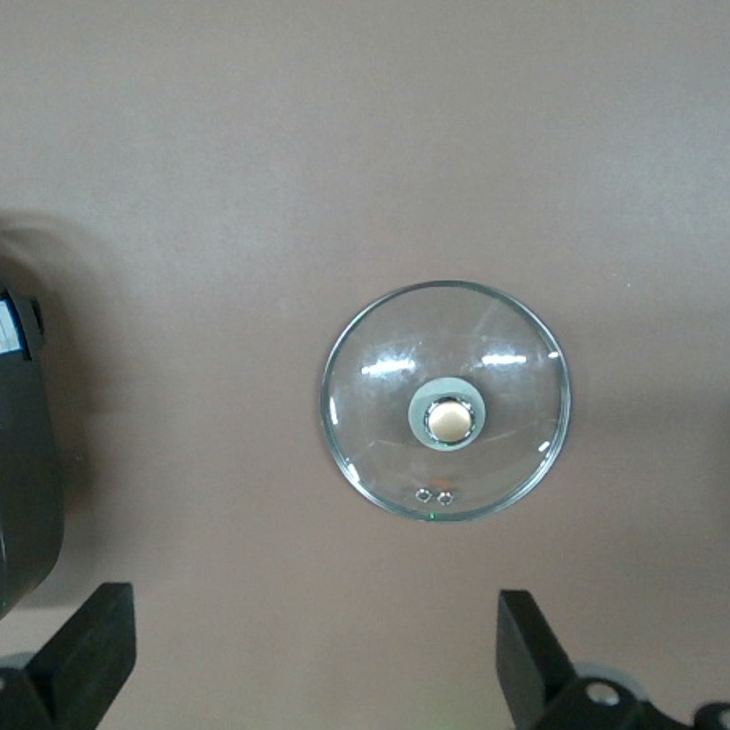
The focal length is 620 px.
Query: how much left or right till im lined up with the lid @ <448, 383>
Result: 9.5cm to the right.
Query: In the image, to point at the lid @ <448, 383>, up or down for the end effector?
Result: Up.
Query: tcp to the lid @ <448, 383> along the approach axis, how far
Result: 41.1cm.
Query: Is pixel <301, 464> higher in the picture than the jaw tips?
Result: Yes.
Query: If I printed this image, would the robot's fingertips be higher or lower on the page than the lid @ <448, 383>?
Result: Lower.
